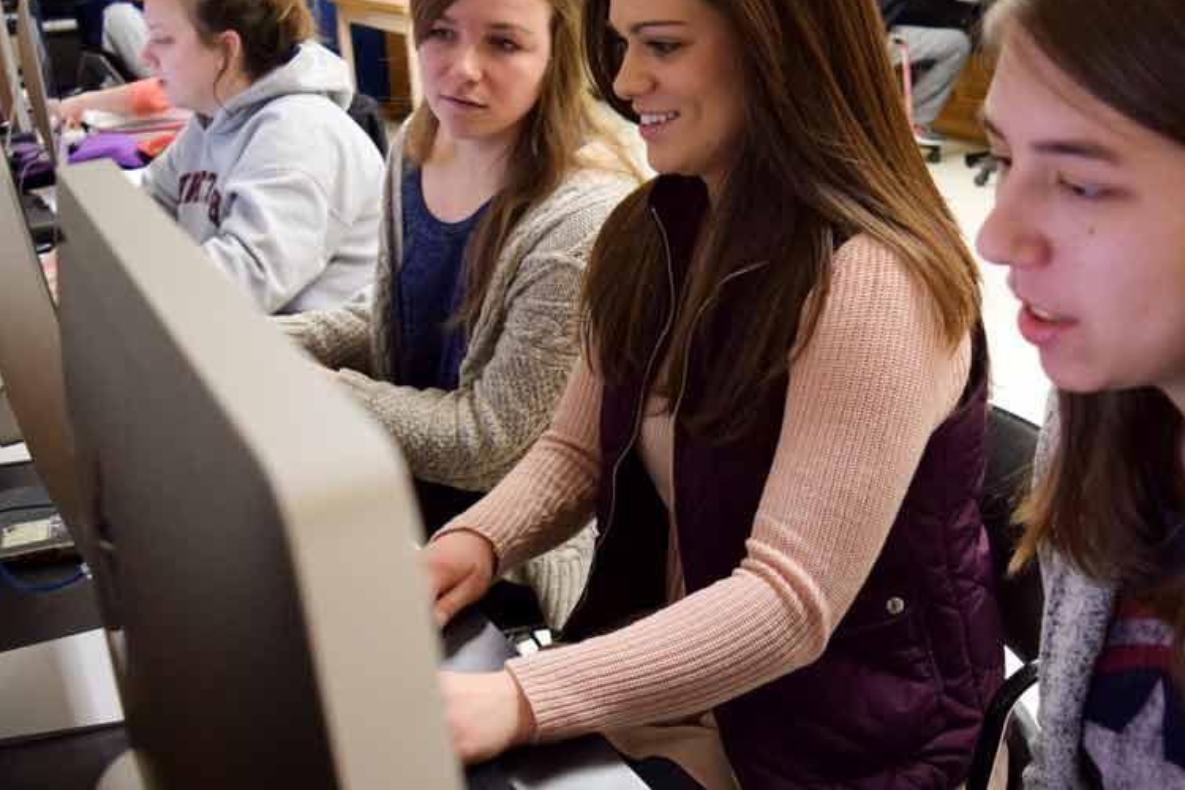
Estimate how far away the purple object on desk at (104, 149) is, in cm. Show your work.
Endpoints: (67, 147), (151, 156)
True size: about 17.7 cm
Size in the image = sqrt((151 - 67)^2 + (156 - 147)^2) = 84 px
Focal length: about 1480 px
Depth = focal length * true size / size in the image = 1480 * 17.7 / 84 = 311.9 cm
